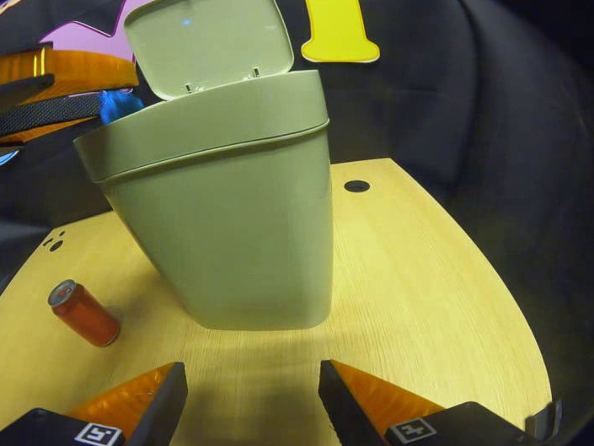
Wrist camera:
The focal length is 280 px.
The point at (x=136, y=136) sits 14.7 centimetres from the camera.
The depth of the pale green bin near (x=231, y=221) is 20.0 centimetres.
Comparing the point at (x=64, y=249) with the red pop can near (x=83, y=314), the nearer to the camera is the red pop can near (x=83, y=314).
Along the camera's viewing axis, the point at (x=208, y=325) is 30.9 centimetres out.
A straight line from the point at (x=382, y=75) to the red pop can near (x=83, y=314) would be 70.7 centimetres long.
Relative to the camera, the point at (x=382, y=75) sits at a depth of 47.0 centimetres.
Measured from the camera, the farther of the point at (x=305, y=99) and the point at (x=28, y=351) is the point at (x=28, y=351).
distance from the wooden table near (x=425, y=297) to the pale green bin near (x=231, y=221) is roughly 27.0 centimetres
